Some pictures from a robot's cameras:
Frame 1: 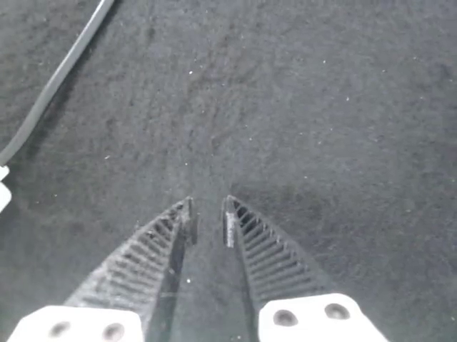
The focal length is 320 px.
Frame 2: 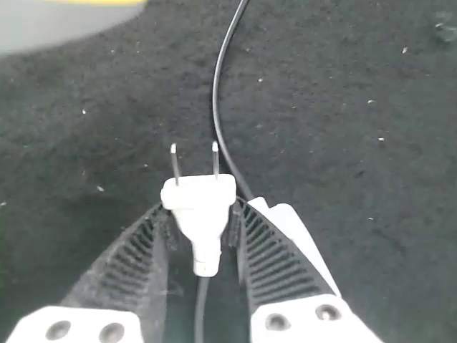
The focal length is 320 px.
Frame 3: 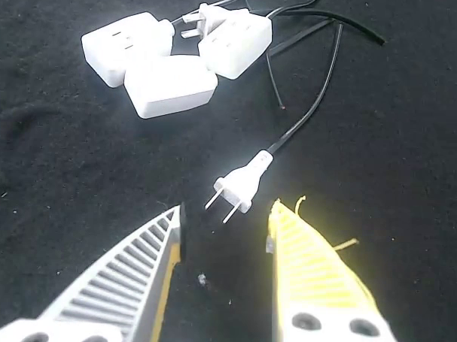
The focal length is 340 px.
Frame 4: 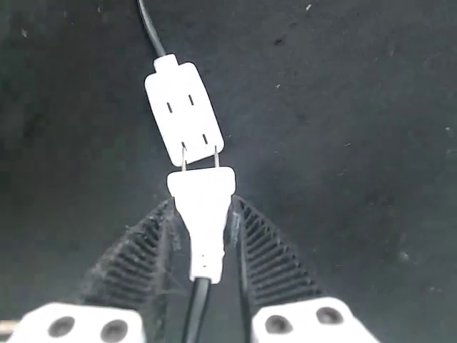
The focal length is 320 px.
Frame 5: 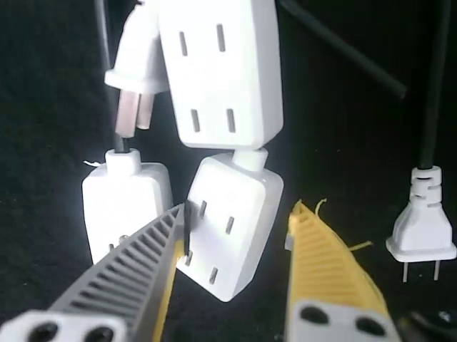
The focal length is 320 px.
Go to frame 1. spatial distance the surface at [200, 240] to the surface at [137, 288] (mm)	61
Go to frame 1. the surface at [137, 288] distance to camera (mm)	85
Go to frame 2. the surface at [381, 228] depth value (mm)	174
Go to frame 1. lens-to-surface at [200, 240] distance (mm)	145
